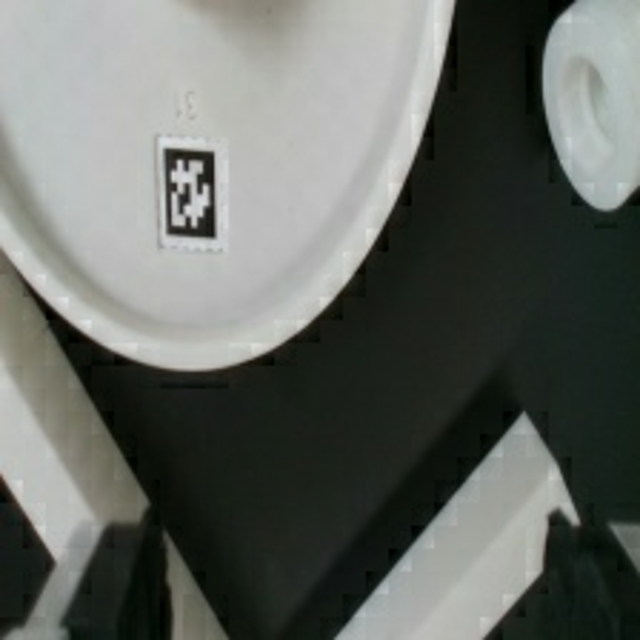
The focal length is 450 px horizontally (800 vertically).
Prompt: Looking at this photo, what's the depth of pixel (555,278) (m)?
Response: about 0.196 m

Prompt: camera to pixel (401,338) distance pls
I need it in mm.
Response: about 198 mm

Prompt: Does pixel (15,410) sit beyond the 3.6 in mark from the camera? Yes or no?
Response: yes

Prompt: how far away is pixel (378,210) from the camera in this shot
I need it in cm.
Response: about 16.0 cm

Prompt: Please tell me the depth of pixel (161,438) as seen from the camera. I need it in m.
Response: about 0.200 m

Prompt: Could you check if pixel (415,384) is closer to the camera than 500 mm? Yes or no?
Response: yes

